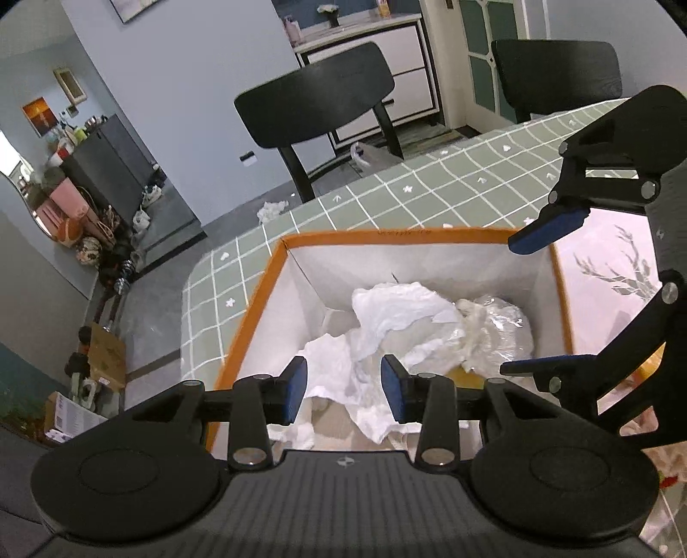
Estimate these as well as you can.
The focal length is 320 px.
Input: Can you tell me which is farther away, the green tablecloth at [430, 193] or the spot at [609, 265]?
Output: The green tablecloth.
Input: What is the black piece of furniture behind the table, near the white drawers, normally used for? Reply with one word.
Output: Sitting
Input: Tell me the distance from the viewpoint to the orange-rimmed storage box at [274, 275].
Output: 28.9 cm.
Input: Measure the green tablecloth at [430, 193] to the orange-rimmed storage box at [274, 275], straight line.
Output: 27.4 cm.
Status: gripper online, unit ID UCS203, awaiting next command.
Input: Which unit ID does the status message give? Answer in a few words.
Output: UCS203
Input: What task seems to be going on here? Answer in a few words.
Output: Packing or unpacking a box
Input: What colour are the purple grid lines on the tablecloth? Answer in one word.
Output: White
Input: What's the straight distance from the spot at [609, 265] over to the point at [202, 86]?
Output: 172.4 cm.
